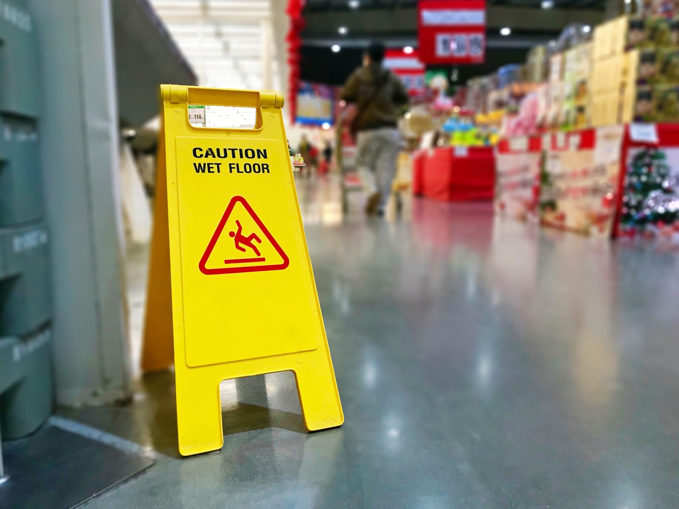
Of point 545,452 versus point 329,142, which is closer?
point 545,452

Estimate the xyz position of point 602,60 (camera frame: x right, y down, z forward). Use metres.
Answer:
(2.02, -1.49, 4.24)

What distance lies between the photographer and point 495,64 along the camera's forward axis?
57.2 ft

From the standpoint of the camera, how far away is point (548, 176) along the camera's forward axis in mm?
4802

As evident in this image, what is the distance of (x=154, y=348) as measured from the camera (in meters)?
1.81

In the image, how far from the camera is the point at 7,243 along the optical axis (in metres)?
1.26

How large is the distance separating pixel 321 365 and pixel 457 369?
1.20 meters

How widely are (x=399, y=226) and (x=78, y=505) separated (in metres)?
3.86

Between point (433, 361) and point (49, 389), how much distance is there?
1.11 metres

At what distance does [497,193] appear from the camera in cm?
613

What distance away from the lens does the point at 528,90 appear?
746cm

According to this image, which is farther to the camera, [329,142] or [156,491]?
[329,142]

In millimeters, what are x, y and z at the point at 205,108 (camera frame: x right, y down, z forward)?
(-124, -136, 513)

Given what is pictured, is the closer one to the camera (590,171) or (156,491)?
(156,491)

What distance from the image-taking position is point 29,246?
1.36m

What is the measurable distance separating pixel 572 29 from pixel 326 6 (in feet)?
34.7

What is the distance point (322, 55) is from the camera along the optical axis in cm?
1823

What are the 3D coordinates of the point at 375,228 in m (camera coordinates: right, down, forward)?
(0.29, -0.21, 4.47)

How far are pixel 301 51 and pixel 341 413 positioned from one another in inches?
733

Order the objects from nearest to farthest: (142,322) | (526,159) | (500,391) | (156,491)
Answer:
(156,491)
(500,391)
(142,322)
(526,159)

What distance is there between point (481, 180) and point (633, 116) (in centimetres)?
377

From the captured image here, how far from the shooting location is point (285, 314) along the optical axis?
1.77ft

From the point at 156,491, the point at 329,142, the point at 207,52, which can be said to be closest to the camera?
the point at 156,491
